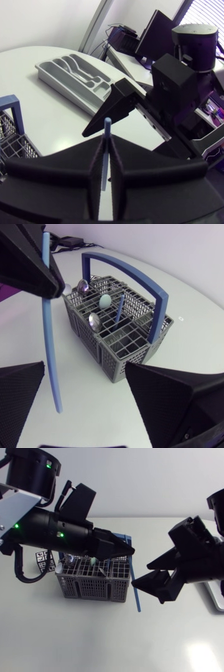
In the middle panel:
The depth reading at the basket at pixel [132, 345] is 0.240 m.
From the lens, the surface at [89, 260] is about 0.284 m away.
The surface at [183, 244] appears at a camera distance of 0.492 m.
